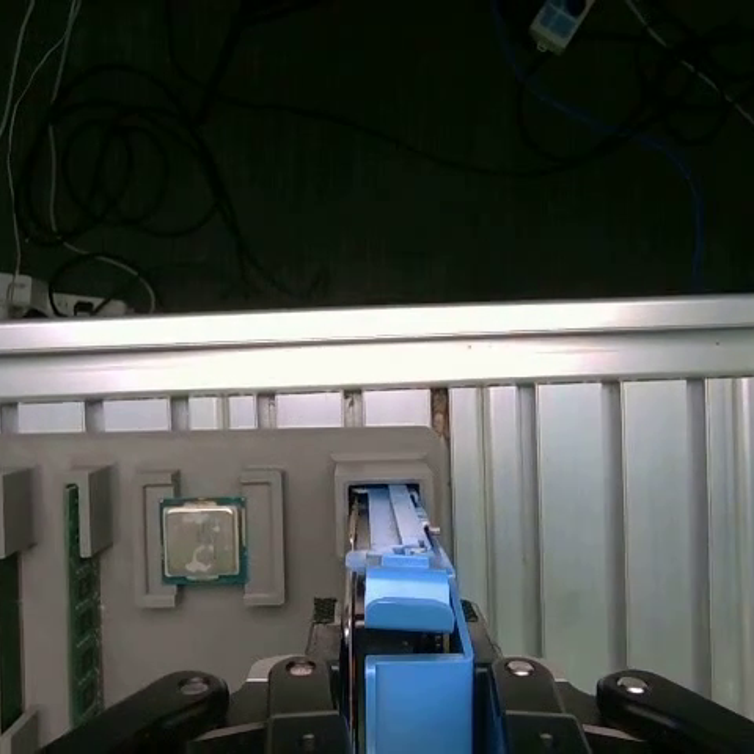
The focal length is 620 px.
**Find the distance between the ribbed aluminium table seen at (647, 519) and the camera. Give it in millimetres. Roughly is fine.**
289

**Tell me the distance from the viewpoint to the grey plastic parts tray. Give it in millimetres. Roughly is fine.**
278

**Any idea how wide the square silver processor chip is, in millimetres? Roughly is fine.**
36

